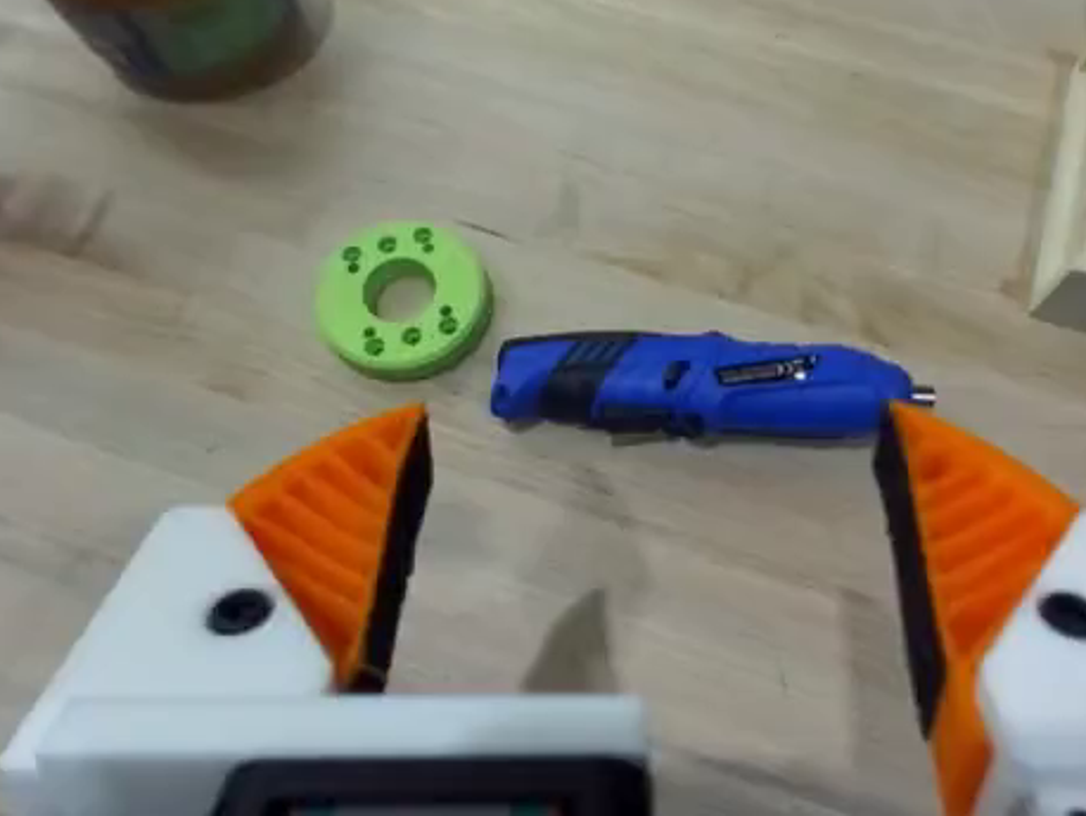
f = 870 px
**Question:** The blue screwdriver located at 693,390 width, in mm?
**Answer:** about 51 millimetres

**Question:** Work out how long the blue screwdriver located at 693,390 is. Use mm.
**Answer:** about 216 millimetres

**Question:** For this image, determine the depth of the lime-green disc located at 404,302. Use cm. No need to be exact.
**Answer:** about 47 centimetres

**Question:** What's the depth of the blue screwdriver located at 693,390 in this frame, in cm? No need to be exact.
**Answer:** about 41 centimetres

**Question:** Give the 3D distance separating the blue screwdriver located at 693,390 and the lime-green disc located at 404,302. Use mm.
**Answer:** about 171 millimetres

